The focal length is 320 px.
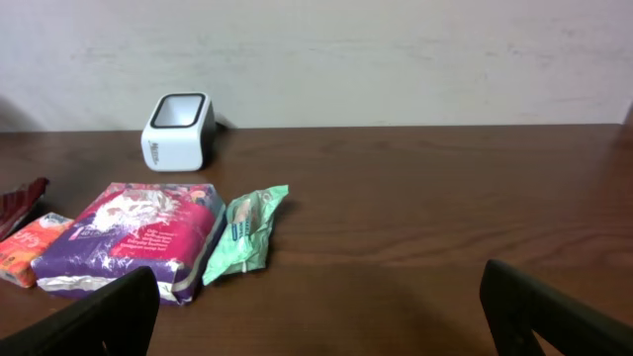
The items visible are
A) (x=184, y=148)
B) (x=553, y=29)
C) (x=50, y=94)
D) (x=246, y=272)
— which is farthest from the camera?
(x=50, y=94)

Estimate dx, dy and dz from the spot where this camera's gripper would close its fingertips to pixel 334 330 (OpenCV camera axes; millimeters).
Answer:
(17, 89, 162)

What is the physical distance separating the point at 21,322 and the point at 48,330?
0.300 metres

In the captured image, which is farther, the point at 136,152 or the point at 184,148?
the point at 136,152

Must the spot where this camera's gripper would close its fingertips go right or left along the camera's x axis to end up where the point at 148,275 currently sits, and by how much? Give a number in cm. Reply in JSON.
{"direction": "left", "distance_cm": 4.8}

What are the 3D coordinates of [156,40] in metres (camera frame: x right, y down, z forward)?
(-0.262, -0.228, 0.532)

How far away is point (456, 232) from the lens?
349mm

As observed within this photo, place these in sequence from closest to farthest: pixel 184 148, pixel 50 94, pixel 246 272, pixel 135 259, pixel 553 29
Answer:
pixel 135 259 < pixel 246 272 < pixel 184 148 < pixel 553 29 < pixel 50 94

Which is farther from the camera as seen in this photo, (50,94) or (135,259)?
(50,94)

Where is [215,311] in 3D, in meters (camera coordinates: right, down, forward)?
(-0.085, 0.117, 0.275)

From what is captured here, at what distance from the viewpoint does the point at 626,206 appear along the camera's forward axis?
38.1 cm

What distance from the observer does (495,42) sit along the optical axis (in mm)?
518

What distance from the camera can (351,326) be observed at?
0.259 meters

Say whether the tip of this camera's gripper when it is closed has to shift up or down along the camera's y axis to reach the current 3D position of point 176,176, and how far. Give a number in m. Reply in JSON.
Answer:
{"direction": "up", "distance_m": 0.035}

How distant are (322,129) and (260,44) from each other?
18.0 centimetres

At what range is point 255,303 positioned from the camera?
28.2cm

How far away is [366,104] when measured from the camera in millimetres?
581

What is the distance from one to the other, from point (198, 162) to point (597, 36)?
0.658m

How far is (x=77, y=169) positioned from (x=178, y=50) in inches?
9.84

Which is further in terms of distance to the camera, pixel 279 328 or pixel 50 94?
pixel 50 94

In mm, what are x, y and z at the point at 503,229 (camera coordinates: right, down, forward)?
(210, 59, 351)

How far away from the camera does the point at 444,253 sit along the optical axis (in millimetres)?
324

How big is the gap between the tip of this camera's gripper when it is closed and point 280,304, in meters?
0.202

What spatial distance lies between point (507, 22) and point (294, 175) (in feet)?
1.363

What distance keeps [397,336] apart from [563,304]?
208mm

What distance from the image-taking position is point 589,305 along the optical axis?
269mm

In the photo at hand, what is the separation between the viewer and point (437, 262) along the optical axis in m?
0.314
